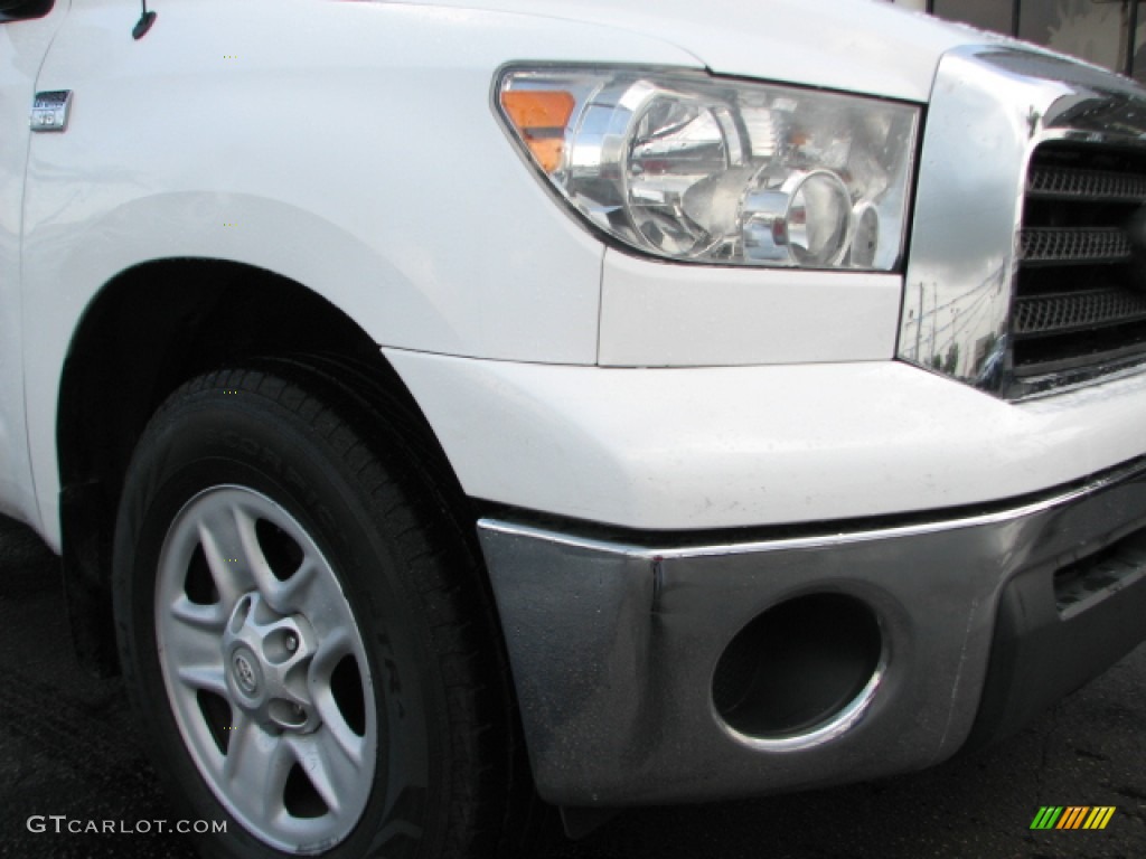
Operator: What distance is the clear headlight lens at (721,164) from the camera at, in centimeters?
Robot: 187.1
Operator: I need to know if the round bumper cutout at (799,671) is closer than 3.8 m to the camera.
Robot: Yes
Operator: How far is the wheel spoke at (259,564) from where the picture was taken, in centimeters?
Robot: 211.3
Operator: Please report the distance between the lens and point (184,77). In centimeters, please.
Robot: 209.0
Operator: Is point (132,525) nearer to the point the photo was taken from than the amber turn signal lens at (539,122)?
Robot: No
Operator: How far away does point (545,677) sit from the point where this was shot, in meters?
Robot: 1.806
